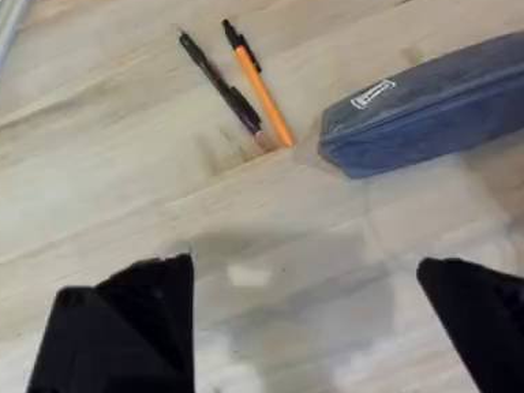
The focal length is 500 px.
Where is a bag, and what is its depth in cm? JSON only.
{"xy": [464, 96], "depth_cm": 39.1}
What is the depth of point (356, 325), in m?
0.475
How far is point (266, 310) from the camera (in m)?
0.485
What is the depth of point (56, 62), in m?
0.527
